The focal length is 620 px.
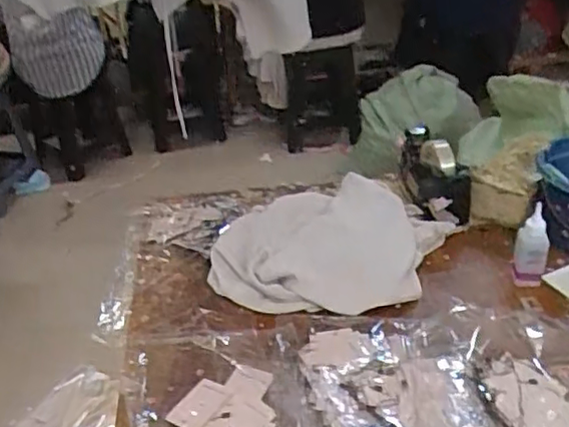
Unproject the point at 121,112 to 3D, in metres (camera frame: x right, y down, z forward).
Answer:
(-0.732, -0.453, 2.763)

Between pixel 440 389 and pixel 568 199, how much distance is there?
0.36m

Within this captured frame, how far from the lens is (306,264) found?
36.92 inches

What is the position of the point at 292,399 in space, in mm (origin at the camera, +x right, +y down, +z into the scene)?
(9, 230, 774)

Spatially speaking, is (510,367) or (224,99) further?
(224,99)

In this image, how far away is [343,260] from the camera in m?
0.96

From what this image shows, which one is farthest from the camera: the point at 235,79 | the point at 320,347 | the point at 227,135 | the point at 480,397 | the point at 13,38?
the point at 227,135

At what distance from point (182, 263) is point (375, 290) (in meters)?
0.31

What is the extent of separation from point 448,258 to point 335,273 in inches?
8.03

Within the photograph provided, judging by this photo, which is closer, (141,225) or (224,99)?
(141,225)

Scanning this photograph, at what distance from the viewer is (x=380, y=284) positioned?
93.6 centimetres

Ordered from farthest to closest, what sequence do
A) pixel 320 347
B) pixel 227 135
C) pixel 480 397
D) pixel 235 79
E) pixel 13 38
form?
pixel 227 135
pixel 235 79
pixel 13 38
pixel 320 347
pixel 480 397

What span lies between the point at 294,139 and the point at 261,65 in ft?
1.73

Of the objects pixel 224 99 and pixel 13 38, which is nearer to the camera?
pixel 13 38

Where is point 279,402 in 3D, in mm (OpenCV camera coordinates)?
(-6, 233, 771)

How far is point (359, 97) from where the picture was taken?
8.677 feet

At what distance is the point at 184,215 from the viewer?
3.558ft

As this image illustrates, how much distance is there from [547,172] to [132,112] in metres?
2.11

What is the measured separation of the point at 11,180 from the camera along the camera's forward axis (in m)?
2.51

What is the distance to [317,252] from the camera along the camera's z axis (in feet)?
3.15

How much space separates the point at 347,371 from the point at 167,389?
23.4 centimetres

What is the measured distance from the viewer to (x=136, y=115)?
2730 millimetres

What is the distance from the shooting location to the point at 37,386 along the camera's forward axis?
2.01m
